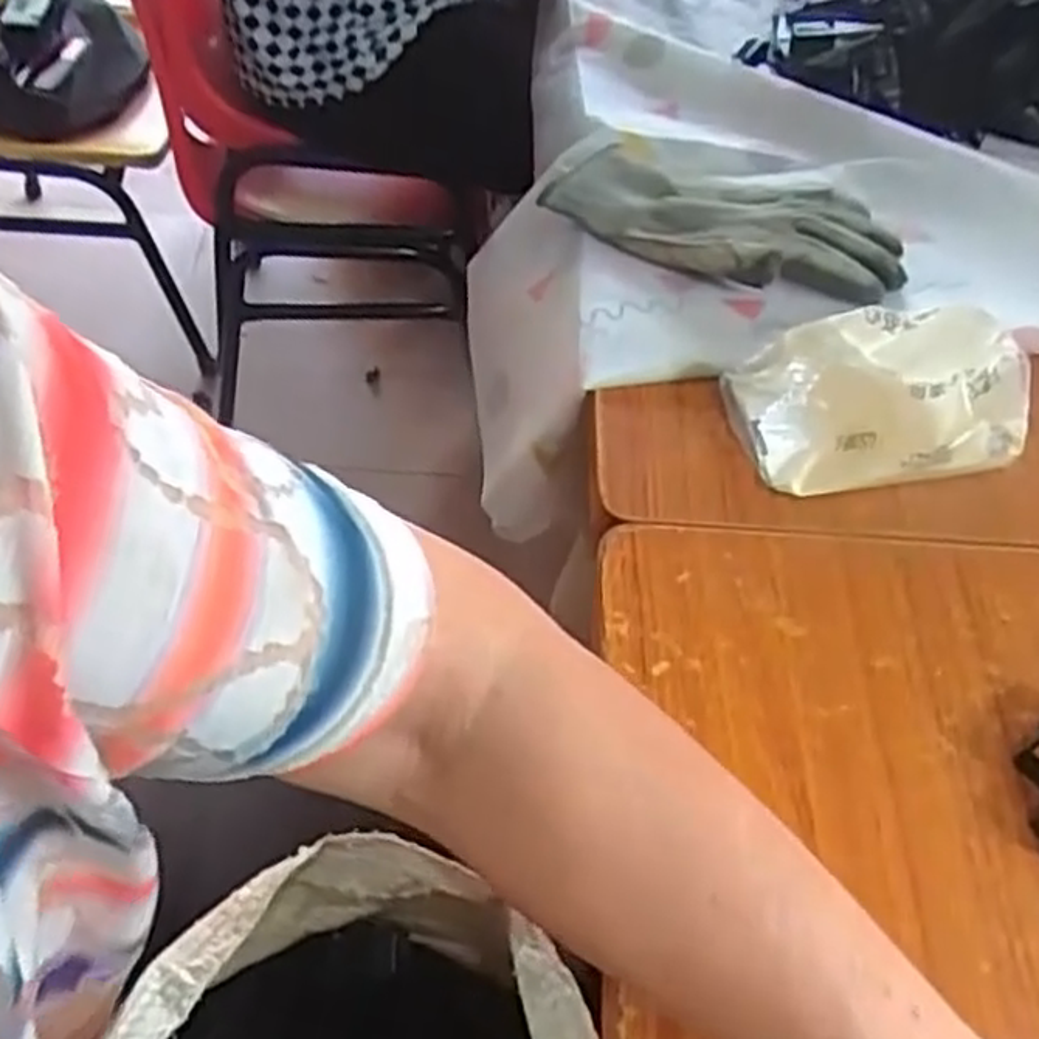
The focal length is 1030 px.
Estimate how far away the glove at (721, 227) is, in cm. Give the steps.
Edge pixels: (540, 190), (902, 257)
True size ~ 23.3 cm
Size in pixels = sqrt((902 - 540)**2 + (257 - 190)**2) = 368 px
Distance = focal length * true size / size in pixels = 1030 * 23.3 / 368 = 65.2 cm
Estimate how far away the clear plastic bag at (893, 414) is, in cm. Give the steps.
Edge pixels: (726, 412), (1028, 368)
True size ~ 16.1 cm
Size in pixels = sqrt((1028 - 726)**2 + (412 - 368)**2) = 305 px
Distance = focal length * true size / size in pixels = 1030 * 16.1 / 305 = 54.4 cm
